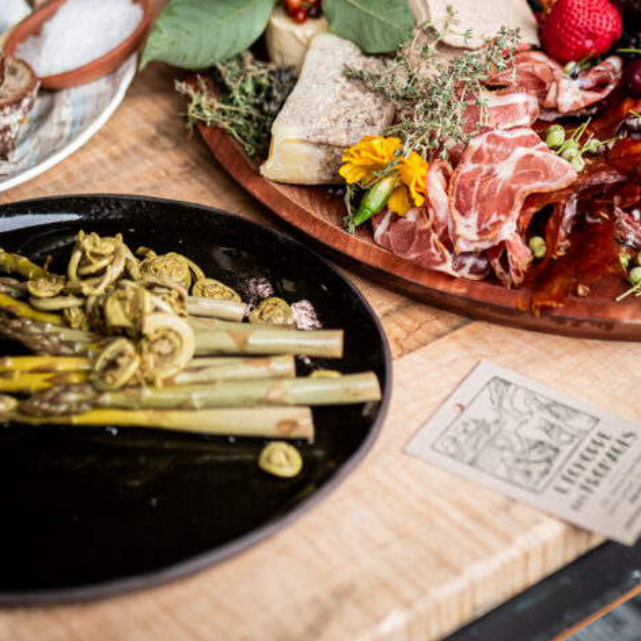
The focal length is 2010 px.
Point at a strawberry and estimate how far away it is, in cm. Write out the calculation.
Location: (580, 26)
Endpoints: (542, 42), (617, 10)
Apparent size = sqrt((617 - 542)**2 + (42 - 10)**2) = 82 px
Real size ~ 3.3 cm
Distance from the camera = focal length * real size / apparent size = 2010 * 3.3 / 82 = 80.9 cm
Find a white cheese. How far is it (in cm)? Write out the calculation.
Location: (325, 114)
Endpoints: (291, 181), (357, 46)
Apparent size = sqrt((357 - 291)**2 + (181 - 46)**2) = 150 px
Real size ~ 5.9 cm
Distance from the camera = focal length * real size / apparent size = 2010 * 5.9 / 150 = 79.1 cm
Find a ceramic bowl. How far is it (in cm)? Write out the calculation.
Location: (97, 63)
Endpoints: (6, 53), (150, 22)
Apparent size = sqrt((150 - 6)**2 + (53 - 22)**2) = 147 px
Real size ~ 6.4 cm
Distance from the camera = focal length * real size / apparent size = 2010 * 6.4 / 147 = 87.5 cm
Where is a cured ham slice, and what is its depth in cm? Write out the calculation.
Location: (500, 185)
Endpoints: (452, 241), (541, 139)
Apparent size = sqrt((541 - 452)**2 + (241 - 139)**2) = 135 px
Real size ~ 5.0 cm
Distance from the camera = focal length * real size / apparent size = 2010 * 5.0 / 135 = 74.4 cm
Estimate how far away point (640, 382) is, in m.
0.714
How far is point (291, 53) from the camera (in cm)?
84.7
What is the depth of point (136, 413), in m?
0.684
